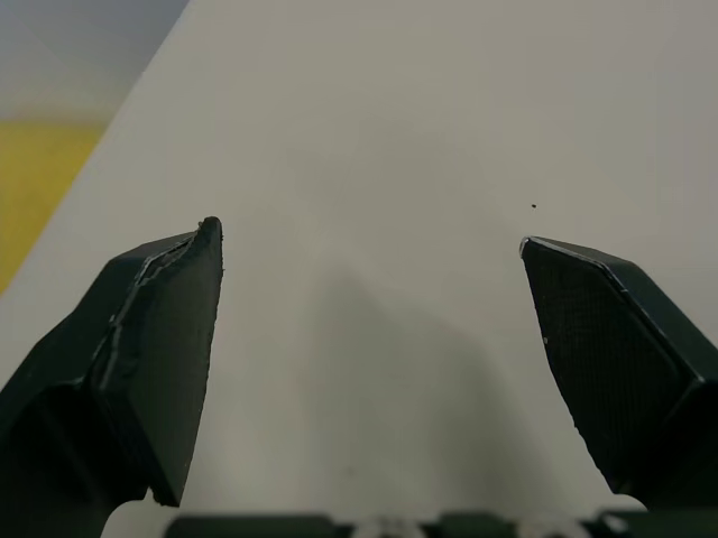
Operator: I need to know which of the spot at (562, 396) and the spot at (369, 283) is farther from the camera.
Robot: the spot at (369, 283)
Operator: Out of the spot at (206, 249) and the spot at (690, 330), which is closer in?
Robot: the spot at (690, 330)
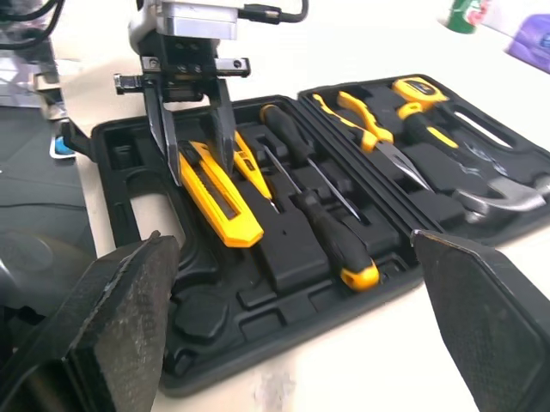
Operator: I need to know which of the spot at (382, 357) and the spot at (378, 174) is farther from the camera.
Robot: the spot at (378, 174)
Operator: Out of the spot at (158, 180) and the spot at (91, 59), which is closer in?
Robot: the spot at (158, 180)
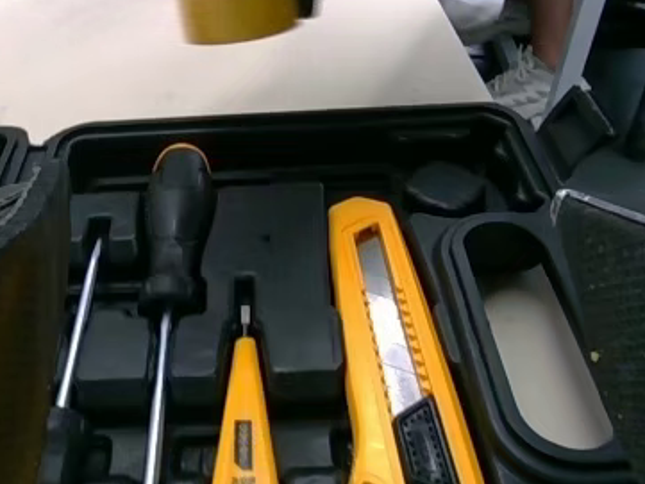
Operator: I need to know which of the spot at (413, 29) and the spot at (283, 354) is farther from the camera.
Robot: the spot at (413, 29)
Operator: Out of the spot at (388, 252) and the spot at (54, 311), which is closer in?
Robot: the spot at (54, 311)
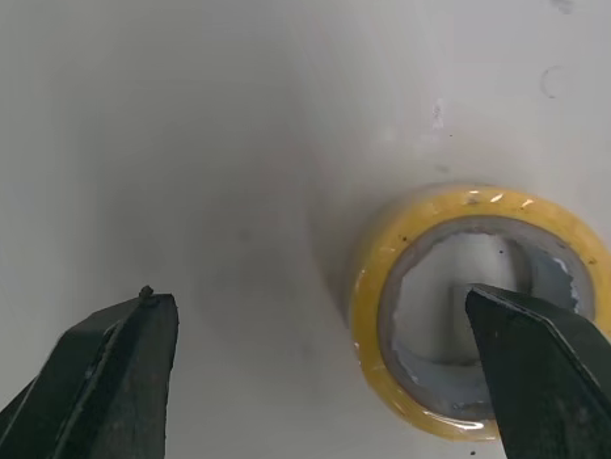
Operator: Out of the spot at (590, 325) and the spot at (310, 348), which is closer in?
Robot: the spot at (590, 325)
